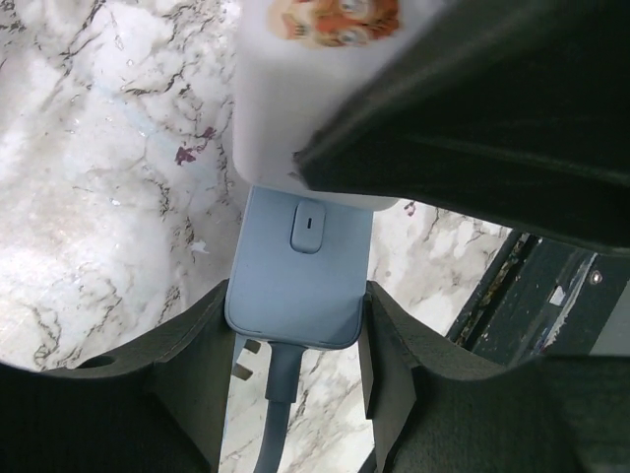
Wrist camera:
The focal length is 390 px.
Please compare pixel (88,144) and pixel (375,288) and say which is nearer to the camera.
pixel (375,288)
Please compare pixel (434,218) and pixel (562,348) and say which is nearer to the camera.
pixel (434,218)
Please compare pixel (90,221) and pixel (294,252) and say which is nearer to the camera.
pixel (294,252)
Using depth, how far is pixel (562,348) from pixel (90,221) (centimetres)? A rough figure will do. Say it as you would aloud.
thirty-six centimetres
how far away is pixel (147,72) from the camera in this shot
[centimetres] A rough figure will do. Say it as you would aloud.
eighteen centimetres
